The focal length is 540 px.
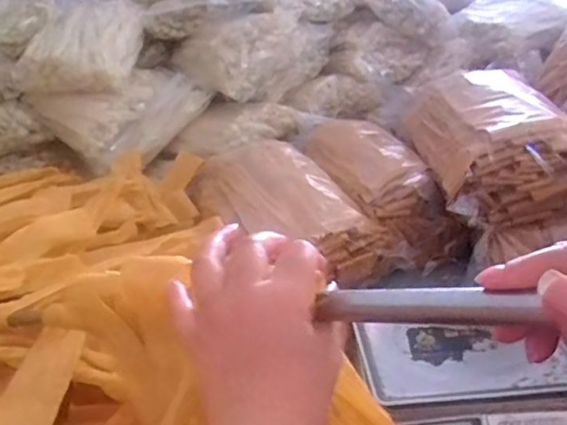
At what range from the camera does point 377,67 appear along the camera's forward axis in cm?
159.8

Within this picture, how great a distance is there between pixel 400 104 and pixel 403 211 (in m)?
0.471

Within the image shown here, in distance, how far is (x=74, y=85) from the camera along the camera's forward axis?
1.362 meters

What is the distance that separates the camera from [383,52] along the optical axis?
5.315 ft

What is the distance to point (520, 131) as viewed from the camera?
1026mm

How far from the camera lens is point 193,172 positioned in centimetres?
128.2

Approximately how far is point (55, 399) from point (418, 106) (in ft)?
3.143

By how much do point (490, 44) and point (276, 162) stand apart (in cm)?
87.8

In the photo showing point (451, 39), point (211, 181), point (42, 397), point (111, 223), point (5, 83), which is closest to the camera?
point (42, 397)

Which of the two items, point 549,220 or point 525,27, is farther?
point 525,27

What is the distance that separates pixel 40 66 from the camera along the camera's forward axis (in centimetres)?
136.1

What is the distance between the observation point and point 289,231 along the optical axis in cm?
110.1

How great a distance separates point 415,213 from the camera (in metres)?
1.155

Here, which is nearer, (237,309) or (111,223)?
(237,309)

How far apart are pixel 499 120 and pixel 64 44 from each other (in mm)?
1029

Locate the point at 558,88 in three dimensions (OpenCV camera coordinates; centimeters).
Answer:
(74.4, -33.6, 144.8)

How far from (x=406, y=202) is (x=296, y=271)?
0.879m

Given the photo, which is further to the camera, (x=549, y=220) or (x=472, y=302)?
(x=549, y=220)

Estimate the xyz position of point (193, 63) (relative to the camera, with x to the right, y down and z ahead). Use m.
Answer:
(-0.238, -0.395, 1.449)

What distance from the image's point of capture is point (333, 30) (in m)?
1.671

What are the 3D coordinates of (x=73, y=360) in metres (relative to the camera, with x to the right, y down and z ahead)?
(-0.274, 0.193, 0.716)

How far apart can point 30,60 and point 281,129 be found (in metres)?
0.646

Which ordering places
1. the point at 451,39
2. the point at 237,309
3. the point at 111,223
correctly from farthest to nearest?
the point at 451,39 → the point at 111,223 → the point at 237,309
